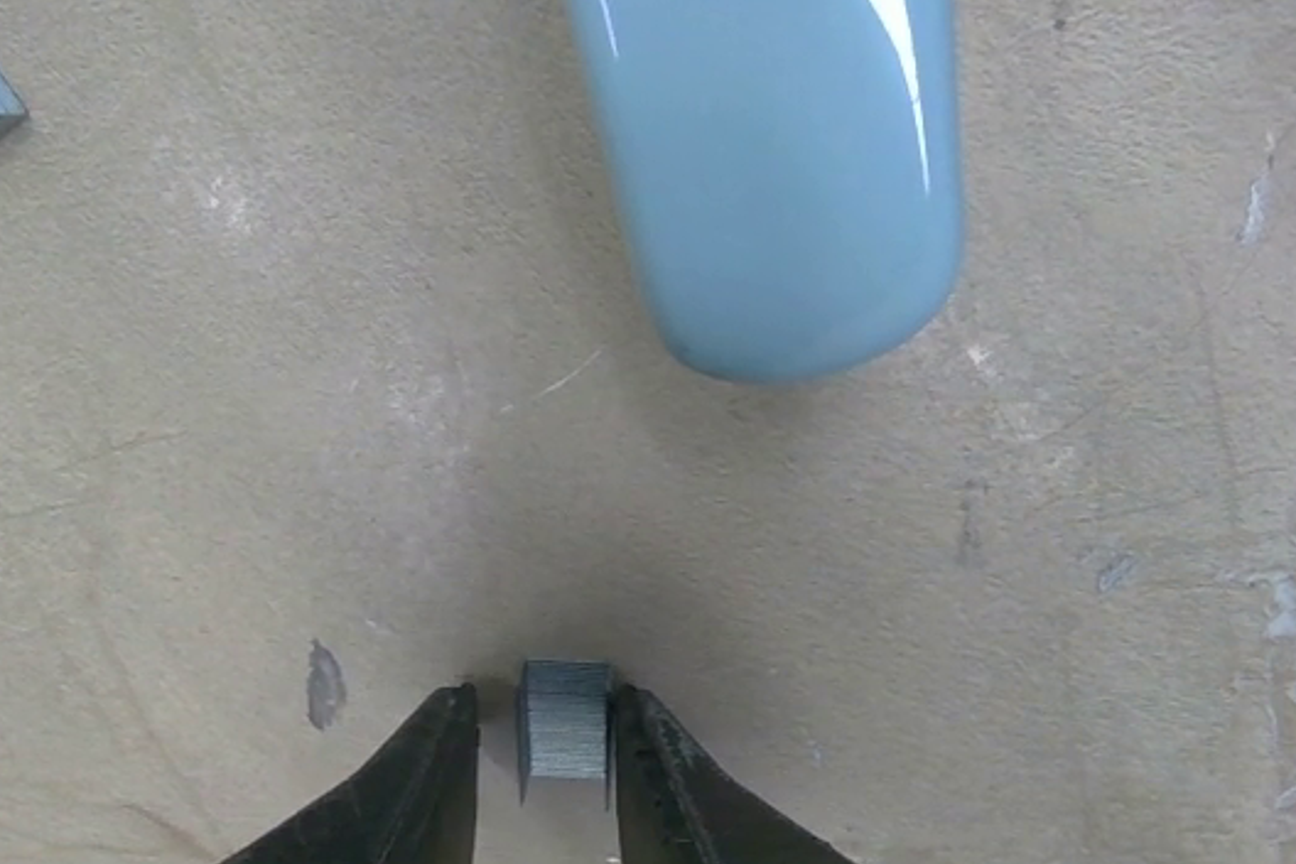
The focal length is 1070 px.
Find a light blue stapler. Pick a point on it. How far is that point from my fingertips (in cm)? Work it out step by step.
Where the fingertips would meet: pixel (538, 770), depth ≈ 14.8 cm
Light blue stapler: pixel (774, 94), depth ≈ 7.9 cm
Ahead = object depth − fingertip depth = 7.9 − 14.8 = -6.9 cm
Right of the fingertips ≈ 1.8 cm
Down from the fingertips ≈ -6.2 cm
Total distance = √(ahead² + right² + down²) = √((-6.9)² + 1.8² + (-6.2)²) = 9.4 cm
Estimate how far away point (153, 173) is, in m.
0.126
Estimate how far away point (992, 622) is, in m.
0.139
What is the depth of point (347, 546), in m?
0.145
